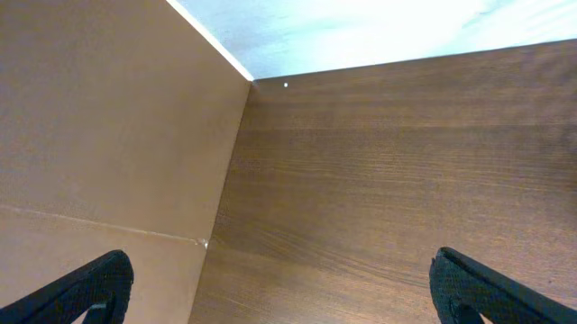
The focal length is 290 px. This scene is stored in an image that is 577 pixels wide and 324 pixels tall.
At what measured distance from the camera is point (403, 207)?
492mm

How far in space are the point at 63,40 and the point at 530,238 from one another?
71.3 cm

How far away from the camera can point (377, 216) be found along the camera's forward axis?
19.94 inches

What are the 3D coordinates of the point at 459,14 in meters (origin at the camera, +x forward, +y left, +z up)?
(0.463, -0.271, 0.237)

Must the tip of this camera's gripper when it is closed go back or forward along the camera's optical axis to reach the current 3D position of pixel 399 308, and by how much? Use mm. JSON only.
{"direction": "forward", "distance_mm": 348}

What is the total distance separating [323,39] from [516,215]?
0.444 meters

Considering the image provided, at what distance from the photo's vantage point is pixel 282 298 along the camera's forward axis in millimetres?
534

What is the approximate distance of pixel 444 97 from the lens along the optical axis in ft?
1.724

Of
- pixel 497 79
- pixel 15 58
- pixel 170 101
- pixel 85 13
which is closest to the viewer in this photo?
pixel 15 58

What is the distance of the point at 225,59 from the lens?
69.6cm

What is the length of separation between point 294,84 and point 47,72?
0.467 meters

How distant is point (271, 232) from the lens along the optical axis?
0.592 m

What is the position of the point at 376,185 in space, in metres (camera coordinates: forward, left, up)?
(0.526, -0.156, -0.041)

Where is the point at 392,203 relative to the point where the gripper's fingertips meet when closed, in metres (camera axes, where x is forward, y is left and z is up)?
(0.407, -0.178, -0.037)

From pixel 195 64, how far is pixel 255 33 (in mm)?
143

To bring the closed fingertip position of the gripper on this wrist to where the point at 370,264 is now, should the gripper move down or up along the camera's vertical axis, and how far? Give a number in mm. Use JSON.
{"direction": "down", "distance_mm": 134}

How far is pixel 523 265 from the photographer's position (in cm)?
39.4

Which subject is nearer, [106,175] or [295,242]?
[106,175]

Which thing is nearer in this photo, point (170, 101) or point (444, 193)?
point (444, 193)

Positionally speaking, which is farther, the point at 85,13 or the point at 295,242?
the point at 295,242

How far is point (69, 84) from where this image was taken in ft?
1.376

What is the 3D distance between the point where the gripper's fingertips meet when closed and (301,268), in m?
0.471

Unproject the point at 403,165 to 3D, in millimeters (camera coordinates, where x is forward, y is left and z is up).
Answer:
(516, -201, -4)

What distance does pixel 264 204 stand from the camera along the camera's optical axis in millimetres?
624

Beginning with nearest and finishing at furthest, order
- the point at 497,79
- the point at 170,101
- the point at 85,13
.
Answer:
the point at 85,13
the point at 497,79
the point at 170,101

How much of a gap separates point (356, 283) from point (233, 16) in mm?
543

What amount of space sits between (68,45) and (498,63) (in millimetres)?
685
